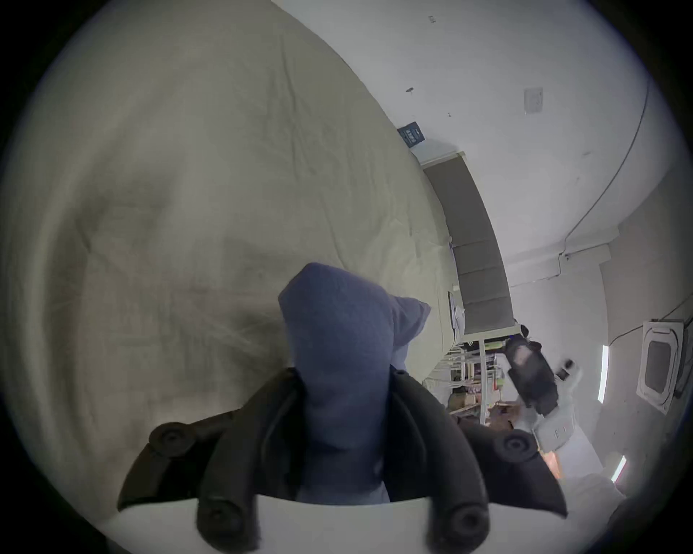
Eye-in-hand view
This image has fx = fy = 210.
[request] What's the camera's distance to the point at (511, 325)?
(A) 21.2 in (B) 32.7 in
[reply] (B)
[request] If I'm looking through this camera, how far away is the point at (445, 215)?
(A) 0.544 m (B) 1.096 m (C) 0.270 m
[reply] (B)
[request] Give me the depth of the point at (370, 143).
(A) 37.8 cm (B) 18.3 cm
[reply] (A)
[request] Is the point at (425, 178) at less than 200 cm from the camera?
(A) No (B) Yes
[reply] (B)
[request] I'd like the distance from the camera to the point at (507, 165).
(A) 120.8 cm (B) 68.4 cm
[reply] (A)
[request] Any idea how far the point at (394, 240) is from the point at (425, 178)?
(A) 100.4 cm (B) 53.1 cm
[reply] (A)
